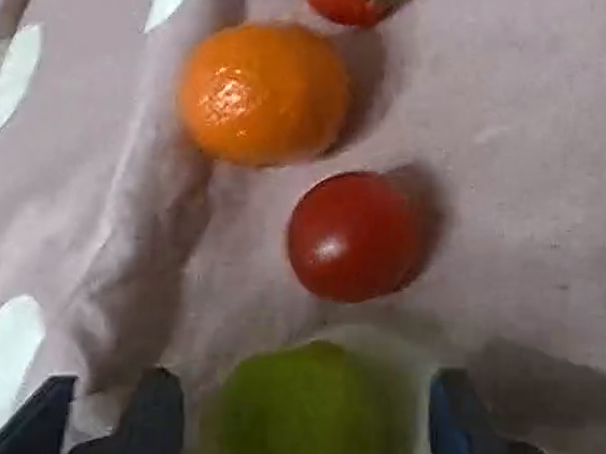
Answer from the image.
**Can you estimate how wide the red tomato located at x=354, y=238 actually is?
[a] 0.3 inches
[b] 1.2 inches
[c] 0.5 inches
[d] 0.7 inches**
[b]

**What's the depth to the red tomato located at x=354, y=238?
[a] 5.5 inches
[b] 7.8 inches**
[a]

